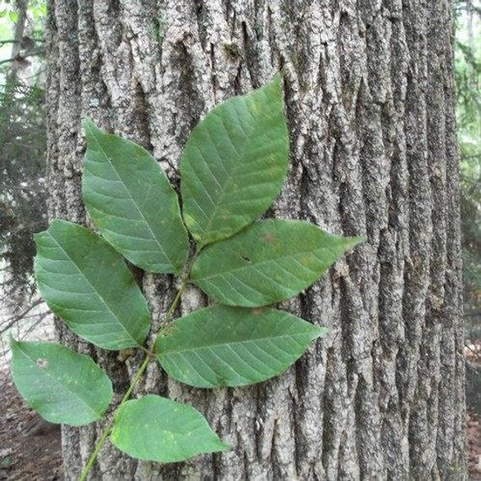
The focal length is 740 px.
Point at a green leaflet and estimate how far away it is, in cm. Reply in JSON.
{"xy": [267, 262], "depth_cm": 52.8}
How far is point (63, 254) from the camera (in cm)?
54.4
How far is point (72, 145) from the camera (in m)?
0.589
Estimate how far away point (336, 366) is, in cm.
59.1
